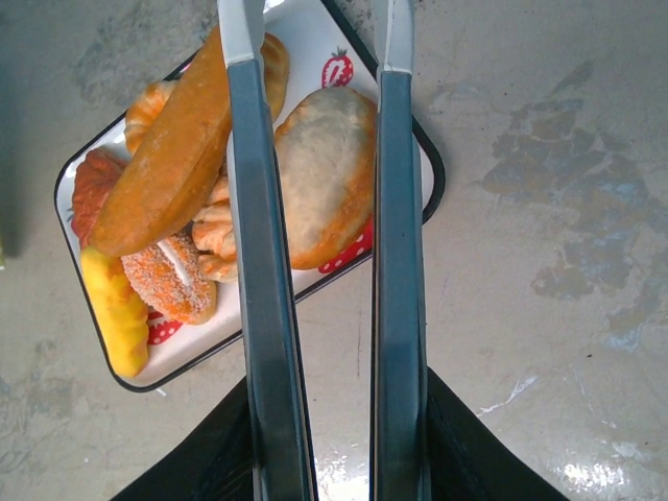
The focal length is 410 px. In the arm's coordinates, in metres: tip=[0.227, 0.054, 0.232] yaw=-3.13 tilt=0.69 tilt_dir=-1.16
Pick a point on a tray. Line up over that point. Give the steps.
Tray: pixel (198, 339)
Going straight down, the gripper lands at: (340, 387)
Gap right in the image: about -0.211 m
Gap up in the image: about -0.009 m (measured parallel to the ground, though from here the point appears above the landing spot)
Image right, in the arm's axes = (cos(yaw), sin(yaw)) = (cos(-3.13), sin(-3.13)) = (-1.000, -0.012)
Image up, in the arm's axes = (-sin(yaw), cos(yaw)) = (0.012, -1.000)
Move = gap right * image right + gap up * image up = -0.211 * (-1.000, -0.012) + (-0.009) * (0.012, -1.000) = (0.211, 0.012) m
Target = tip + move = (0.227, 0.054) + (0.211, 0.012) = (0.438, 0.066) m
Distance to move = sqrt(0.211^2 + 0.012^2) = 0.211 m
Lined up to begin with (within 0.02 m)? 0.211 >= 0.02, so no
